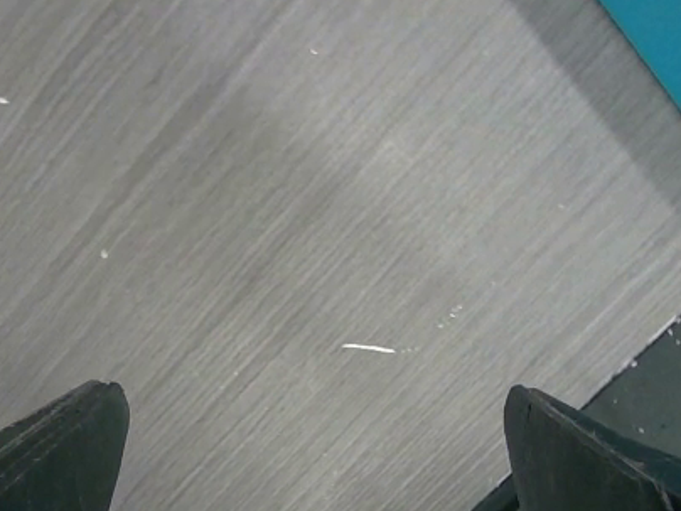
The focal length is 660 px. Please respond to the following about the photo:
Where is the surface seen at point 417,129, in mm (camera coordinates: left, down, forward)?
(-33, -53, 289)

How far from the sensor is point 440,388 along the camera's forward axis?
31.2 centimetres

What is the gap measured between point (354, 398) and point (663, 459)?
0.722ft

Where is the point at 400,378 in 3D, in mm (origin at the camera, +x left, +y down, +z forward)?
(-28, 58, 309)

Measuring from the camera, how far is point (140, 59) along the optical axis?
10.75 inches

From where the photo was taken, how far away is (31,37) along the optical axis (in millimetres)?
268

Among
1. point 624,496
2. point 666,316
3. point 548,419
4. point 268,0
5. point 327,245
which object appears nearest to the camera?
point 624,496

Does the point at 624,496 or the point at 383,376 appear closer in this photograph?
the point at 624,496

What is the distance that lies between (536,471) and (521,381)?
0.196 m

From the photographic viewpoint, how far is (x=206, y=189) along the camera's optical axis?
285 millimetres

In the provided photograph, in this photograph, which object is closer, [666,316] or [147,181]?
[147,181]

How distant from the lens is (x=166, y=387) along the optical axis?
299 millimetres

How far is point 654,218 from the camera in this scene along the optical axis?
306 millimetres

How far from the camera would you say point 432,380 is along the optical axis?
12.24 inches

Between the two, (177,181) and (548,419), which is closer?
(548,419)

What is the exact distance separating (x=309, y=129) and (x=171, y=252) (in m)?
0.080

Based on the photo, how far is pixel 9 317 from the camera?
0.287m

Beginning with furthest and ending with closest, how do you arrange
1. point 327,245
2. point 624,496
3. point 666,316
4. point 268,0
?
point 666,316
point 327,245
point 268,0
point 624,496

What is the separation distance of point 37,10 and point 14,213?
0.267 feet

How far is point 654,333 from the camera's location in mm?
317

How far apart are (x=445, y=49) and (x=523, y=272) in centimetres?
10.3

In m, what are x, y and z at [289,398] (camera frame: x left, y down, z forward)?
(0.024, 0.067, 0.306)

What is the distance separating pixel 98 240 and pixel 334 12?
0.449 feet
